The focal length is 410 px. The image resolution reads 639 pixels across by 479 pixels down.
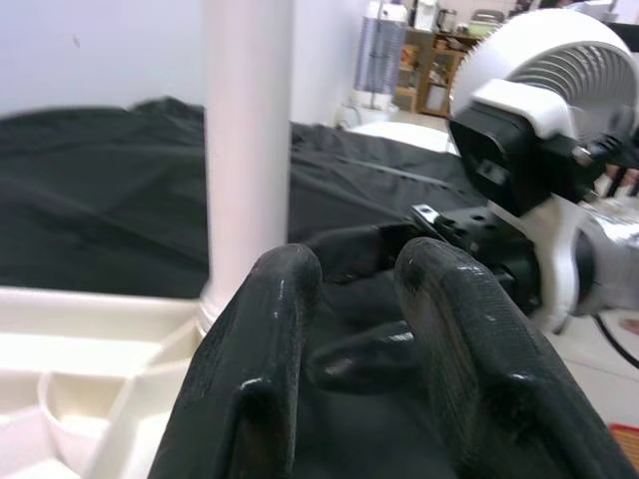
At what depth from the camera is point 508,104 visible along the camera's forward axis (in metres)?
0.162

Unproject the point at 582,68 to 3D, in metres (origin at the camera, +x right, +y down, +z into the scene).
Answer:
(0.106, -0.069, 0.168)

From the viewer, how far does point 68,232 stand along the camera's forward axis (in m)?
0.325

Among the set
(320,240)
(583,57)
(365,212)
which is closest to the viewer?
(583,57)

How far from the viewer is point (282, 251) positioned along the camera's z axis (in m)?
0.092

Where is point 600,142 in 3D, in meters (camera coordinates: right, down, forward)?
(0.100, -0.035, 0.149)

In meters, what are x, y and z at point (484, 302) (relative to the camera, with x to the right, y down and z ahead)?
(0.026, 0.010, 0.066)

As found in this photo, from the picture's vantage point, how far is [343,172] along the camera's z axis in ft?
1.739

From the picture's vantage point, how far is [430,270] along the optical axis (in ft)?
0.263

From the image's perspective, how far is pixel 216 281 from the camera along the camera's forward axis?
23.7cm

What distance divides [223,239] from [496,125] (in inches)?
5.70

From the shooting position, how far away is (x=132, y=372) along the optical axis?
0.208 metres

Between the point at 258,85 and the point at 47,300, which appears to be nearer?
the point at 258,85

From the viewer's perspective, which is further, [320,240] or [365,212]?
[365,212]

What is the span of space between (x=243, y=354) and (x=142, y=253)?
279mm

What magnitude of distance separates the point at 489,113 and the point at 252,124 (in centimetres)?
10.6

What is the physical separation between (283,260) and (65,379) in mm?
178

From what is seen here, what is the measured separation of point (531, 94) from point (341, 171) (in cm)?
38.0

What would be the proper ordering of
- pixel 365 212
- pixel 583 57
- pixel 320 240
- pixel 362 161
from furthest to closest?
pixel 362 161 → pixel 365 212 → pixel 320 240 → pixel 583 57

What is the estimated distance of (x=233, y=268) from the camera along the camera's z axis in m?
0.229

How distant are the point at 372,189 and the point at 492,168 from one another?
0.316m

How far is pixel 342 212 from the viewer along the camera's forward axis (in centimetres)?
40.6

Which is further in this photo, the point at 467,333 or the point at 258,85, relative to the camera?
the point at 258,85
